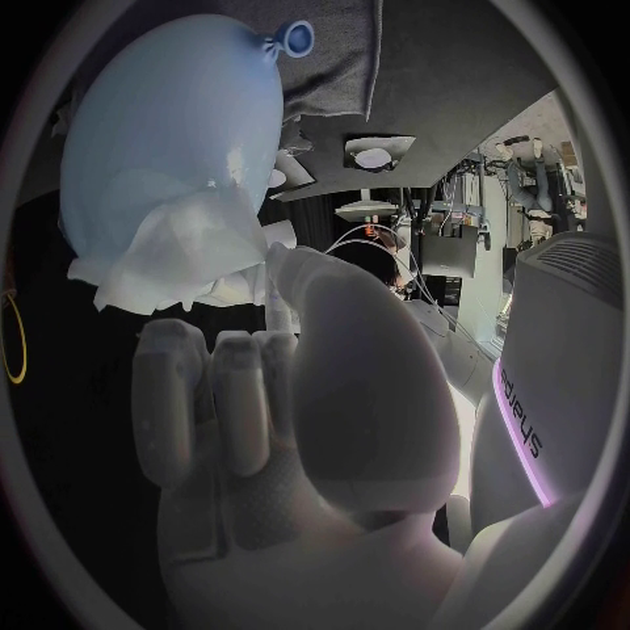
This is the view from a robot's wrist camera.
Which object lies further away from the lens, the spot at pixel [425, 151] or the spot at pixel [298, 177]?
=> It's the spot at pixel [298, 177].
What's the camera depth reading for the spot at pixel [366, 162], in cm?
=> Roughly 34.6 centimeters.
Please determine whether the spot at pixel [326, 122] is closer to the camera than the spot at pixel [366, 210]. (Y/N)
=> Y
The spot at pixel [347, 162] or the spot at pixel [370, 127], farther from camera?
=> The spot at pixel [347, 162].
Distance between the spot at pixel [366, 210] and the spot at pixel [347, 162] please
Answer in cm.
=> Straight line: 119.3 centimeters.
How far is the spot at pixel [298, 177] to the spot at pixel [425, 151], in cm?
=> Close to 30.9 centimeters.
